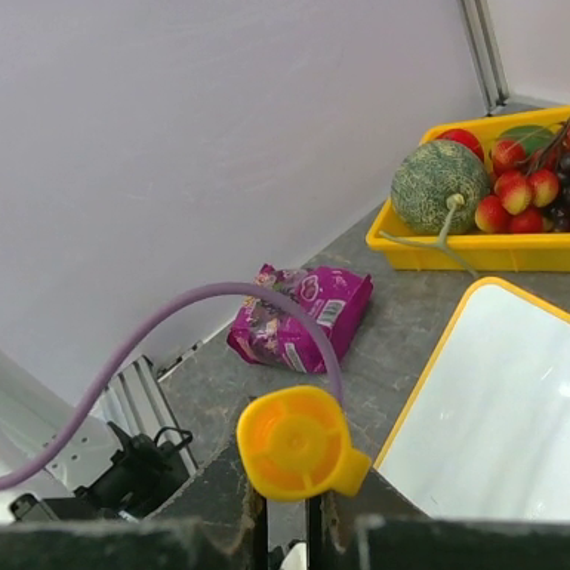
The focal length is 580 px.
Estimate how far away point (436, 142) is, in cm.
69.3
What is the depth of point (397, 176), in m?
0.708
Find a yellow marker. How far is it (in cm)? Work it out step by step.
Location: (298, 453)
Edge pixels: (283, 390), (317, 493)
Apparent size = √((317 - 283)² + (493 - 390)²) = 108 px
Real size ≈ 1.7 cm
Distance from the camera = focal length × real size / apparent size = 580 × 1.7 / 108 = 9.1 cm
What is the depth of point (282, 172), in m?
0.873
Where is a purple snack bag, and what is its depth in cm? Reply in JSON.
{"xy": [265, 335], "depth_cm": 71.3}
